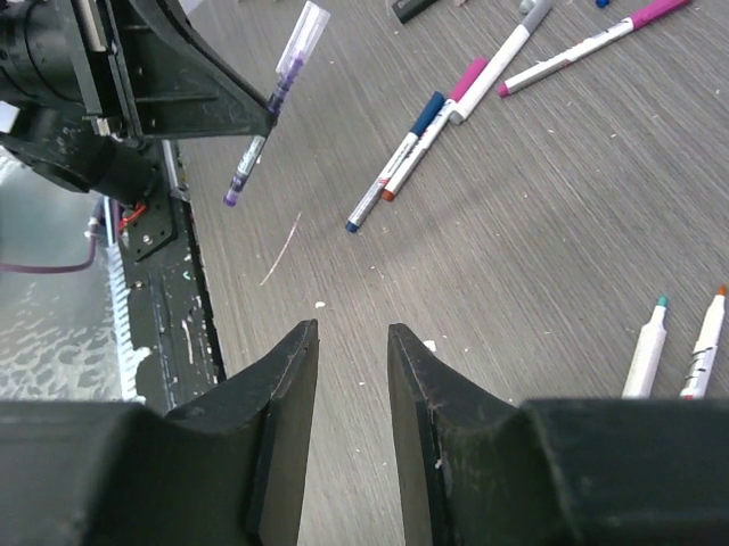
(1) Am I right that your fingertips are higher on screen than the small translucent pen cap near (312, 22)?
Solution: no
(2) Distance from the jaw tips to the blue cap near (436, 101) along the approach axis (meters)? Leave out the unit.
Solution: 0.276
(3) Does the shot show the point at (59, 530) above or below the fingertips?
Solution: below
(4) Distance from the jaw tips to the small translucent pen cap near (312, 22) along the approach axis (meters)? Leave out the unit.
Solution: 0.189
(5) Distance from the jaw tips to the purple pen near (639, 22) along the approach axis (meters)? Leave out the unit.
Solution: 0.263
